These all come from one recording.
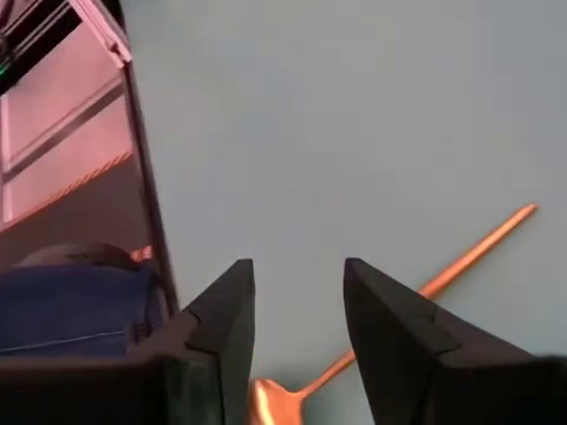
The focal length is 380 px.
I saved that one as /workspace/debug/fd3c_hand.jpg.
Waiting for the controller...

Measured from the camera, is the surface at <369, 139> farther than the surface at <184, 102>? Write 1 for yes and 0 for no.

0

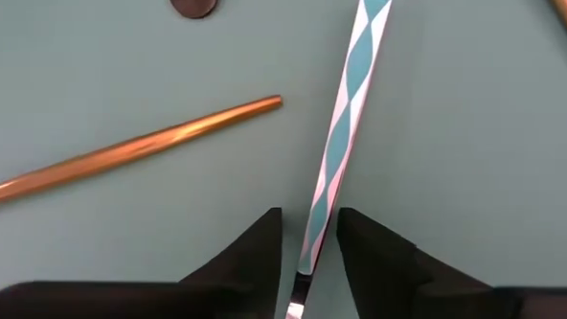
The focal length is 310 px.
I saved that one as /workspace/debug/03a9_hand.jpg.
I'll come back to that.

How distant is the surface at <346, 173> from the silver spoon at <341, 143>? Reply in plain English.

About 0.4 inches apart.

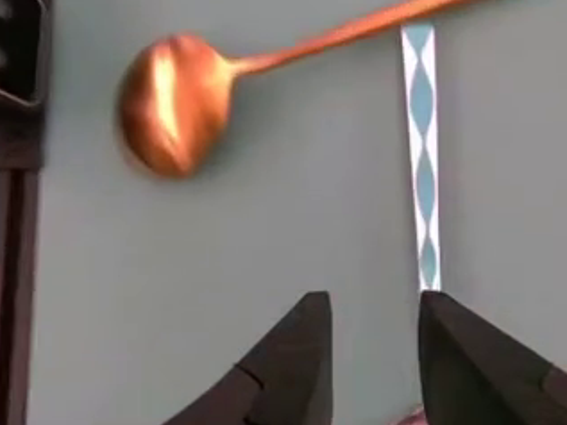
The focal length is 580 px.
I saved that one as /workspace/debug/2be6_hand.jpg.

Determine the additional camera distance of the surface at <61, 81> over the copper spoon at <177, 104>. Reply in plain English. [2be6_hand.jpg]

It's 1.3 inches deeper.

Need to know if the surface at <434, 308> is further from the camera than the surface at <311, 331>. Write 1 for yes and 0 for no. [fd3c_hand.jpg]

0

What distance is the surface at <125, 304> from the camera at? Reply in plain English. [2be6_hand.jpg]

Its depth is about 8.6 inches.

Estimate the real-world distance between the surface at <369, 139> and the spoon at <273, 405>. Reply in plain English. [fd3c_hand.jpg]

My estimate is 6.7 inches.

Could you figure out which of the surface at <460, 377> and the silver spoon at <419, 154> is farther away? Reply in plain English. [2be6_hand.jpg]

The silver spoon at <419, 154>.

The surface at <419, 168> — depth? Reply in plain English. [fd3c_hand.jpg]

Close to 8.9 inches.

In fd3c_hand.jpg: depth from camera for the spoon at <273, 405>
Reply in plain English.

The depth is 8.7 inches.

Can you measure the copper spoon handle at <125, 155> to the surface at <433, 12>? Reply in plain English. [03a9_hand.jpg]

Roughly 4.6 inches.

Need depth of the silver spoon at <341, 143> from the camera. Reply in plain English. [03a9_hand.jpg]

Depth: 4.0 inches.

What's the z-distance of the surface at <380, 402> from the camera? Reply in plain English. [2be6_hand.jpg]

Estimated at 7.7 inches.

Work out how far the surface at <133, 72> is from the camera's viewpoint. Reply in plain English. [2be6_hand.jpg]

It's 8.4 inches away.

